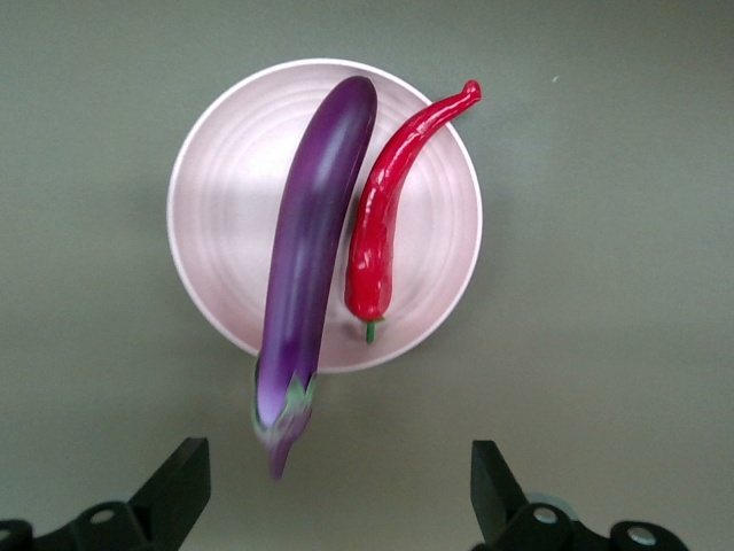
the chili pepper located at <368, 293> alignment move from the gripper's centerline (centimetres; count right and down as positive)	[+1, -4]
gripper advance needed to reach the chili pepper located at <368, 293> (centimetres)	13
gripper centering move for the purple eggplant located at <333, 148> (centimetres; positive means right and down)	[-1, -13]
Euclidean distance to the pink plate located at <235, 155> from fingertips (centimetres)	20
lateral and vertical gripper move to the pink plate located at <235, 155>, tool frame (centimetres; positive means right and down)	[-7, -13]
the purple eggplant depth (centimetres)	25
